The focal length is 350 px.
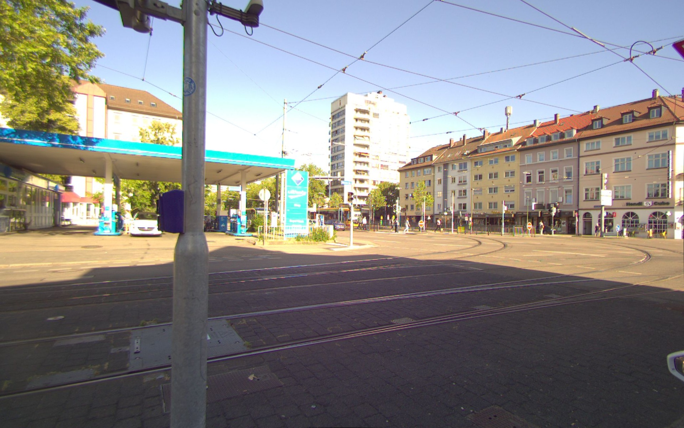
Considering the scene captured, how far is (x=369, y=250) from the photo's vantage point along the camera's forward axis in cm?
1508

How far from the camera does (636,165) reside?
158 ft

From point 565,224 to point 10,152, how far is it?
66389mm

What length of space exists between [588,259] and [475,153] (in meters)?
61.9

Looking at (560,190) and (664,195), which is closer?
(664,195)

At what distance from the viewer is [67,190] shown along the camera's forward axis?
4492cm

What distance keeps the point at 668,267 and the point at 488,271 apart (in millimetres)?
6297

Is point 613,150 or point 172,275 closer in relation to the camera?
point 172,275

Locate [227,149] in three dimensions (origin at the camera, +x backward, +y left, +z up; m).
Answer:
(-21.94, 7.35, 4.03)

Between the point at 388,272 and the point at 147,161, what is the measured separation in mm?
20882

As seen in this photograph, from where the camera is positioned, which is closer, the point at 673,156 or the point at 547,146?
the point at 673,156

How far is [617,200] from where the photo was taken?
50.1 metres

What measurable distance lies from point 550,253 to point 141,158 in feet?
76.8

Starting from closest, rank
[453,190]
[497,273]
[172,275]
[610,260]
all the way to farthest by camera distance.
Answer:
[172,275]
[497,273]
[610,260]
[453,190]

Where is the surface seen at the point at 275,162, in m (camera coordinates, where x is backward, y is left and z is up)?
(-23.57, 4.66, 3.48)

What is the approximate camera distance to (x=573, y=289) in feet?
22.9

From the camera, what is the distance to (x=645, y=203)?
47375mm

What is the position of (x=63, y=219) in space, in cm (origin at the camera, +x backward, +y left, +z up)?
(-3731, 2990, -25)

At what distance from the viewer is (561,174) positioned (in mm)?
56906

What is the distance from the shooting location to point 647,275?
911 cm

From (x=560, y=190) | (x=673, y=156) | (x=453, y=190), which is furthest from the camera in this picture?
(x=453, y=190)

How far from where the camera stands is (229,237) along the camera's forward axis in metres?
21.8

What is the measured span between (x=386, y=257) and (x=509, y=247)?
795 centimetres
